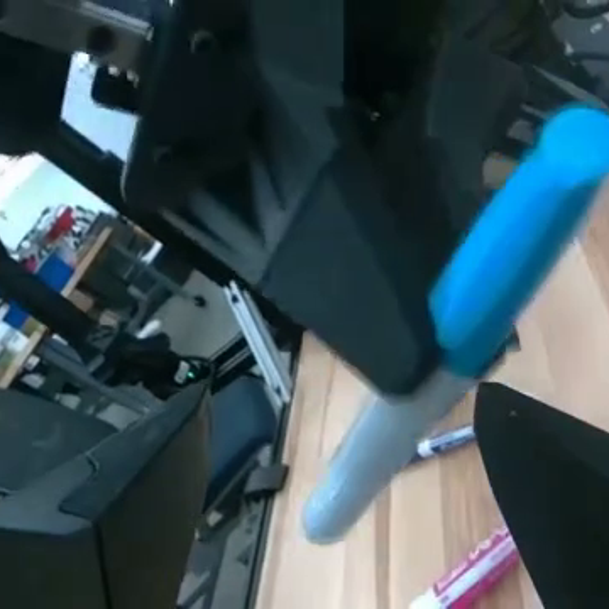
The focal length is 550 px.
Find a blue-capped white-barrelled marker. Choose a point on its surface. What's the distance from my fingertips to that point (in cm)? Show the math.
Where the fingertips would meet: pixel (345, 401), depth ≈ 10.9 cm
Blue-capped white-barrelled marker: pixel (501, 263), depth ≈ 7.1 cm
Forward = object depth − fingertip depth = 7.1 − 10.9 = -3.8 cm
Right of the fingertips ≈ 1.7 cm
Down from the fingertips ≈ -2.4 cm
Straight-line distance = √(forward² + right² + down²) = √((-3.8)² + 1.7² + (-2.4)²) = 4.8 cm
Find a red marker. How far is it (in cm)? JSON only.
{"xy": [489, 560], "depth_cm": 28.0}
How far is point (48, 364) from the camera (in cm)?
326.6
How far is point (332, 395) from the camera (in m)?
0.529
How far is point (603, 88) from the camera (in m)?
0.427
